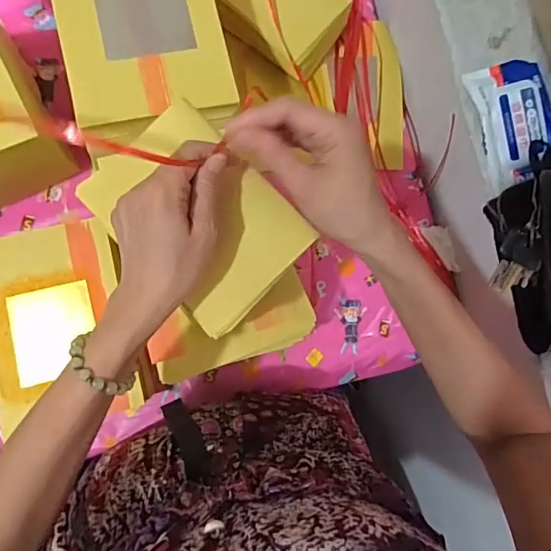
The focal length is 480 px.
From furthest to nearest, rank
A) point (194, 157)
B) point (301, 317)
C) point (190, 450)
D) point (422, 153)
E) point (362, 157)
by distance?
point (422, 153) > point (301, 317) > point (190, 450) > point (194, 157) > point (362, 157)

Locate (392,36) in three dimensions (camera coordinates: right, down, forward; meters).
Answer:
(0.182, -0.373, 0.725)

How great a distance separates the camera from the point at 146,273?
1.098 feet

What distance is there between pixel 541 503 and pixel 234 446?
25.1 centimetres

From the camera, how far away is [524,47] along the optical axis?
0.585 metres

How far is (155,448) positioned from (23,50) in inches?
21.71

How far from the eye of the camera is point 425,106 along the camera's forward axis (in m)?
0.693

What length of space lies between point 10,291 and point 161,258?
34.3cm

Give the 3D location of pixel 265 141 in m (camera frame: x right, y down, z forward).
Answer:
(-0.006, -0.087, 0.306)

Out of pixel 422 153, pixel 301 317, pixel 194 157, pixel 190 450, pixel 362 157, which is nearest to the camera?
pixel 362 157

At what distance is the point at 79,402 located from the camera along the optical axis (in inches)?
12.86

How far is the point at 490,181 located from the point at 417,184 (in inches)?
5.23

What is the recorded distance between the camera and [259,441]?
0.466m

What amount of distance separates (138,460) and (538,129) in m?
0.574

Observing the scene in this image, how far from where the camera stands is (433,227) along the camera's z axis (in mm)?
701

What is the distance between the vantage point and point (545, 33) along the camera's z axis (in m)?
0.558

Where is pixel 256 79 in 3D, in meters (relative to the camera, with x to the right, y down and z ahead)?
(-0.028, -0.283, 0.677)

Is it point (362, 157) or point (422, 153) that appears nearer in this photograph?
point (362, 157)

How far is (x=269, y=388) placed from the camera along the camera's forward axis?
0.660 meters

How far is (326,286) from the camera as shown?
2.233 feet

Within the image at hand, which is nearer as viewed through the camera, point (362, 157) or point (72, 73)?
point (362, 157)

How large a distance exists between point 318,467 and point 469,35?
21.19 inches

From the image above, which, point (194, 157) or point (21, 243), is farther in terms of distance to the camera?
point (21, 243)
